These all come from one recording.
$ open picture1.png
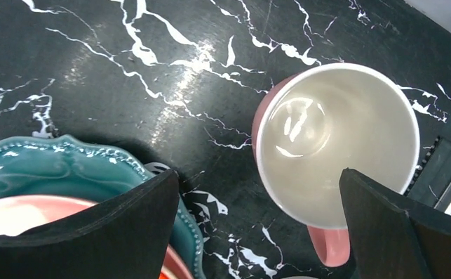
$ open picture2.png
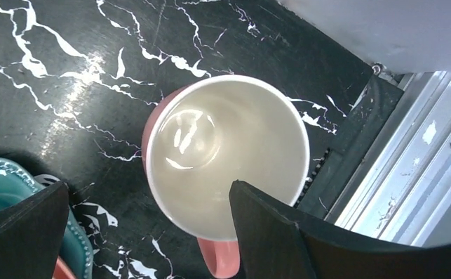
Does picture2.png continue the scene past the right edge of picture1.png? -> yes
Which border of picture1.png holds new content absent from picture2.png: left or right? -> left
